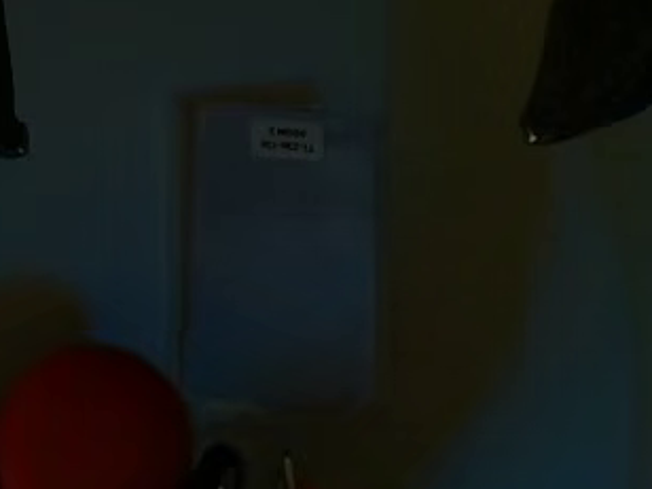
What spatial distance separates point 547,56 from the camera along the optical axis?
0.105 meters

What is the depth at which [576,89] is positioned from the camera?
100 mm

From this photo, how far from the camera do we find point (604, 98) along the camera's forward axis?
97 mm

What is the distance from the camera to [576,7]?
0.099 meters

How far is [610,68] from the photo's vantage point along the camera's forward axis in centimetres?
9.4

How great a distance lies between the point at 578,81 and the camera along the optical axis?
0.325ft
